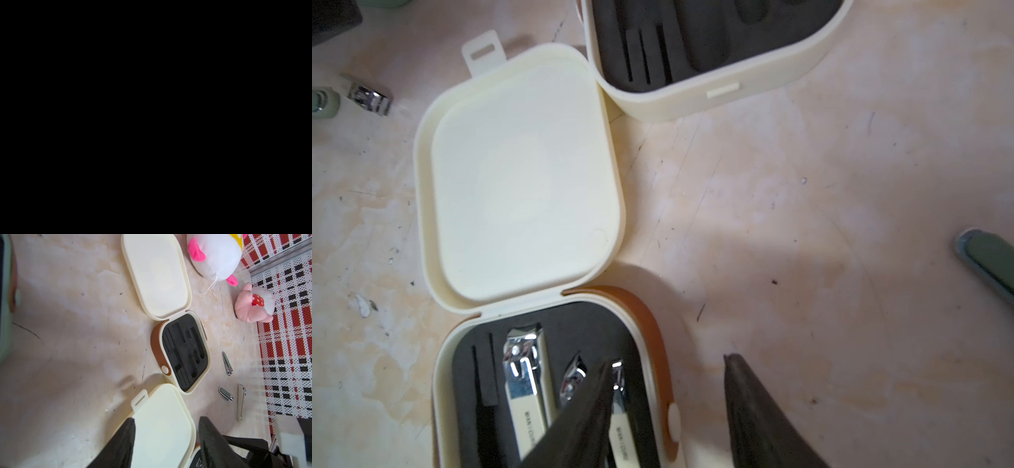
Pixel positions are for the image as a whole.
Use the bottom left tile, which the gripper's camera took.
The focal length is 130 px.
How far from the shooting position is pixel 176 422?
17.7cm

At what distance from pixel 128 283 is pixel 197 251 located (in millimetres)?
132

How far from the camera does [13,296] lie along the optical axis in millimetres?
94

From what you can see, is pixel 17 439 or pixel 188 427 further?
pixel 188 427

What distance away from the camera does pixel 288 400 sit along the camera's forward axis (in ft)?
1.686

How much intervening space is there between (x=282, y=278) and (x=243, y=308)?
0.398 m

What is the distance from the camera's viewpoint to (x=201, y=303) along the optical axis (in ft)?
0.871

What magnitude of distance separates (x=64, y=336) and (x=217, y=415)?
281 mm

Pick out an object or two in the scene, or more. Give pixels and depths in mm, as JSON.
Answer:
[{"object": "empty cream case", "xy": [184, 353], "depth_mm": 196}]

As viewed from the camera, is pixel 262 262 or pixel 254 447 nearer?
pixel 254 447

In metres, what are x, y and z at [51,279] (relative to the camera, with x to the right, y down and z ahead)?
(-0.087, -0.056, 0.116)

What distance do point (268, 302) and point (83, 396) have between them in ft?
1.693

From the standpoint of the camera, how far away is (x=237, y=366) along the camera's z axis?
35.5cm

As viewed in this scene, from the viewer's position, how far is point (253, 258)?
1.768 feet

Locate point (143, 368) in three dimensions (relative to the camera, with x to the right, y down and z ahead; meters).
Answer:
(-0.015, 0.019, 0.163)

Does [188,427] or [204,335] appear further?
[204,335]

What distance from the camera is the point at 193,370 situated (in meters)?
0.205

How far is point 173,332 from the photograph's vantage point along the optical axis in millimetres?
186
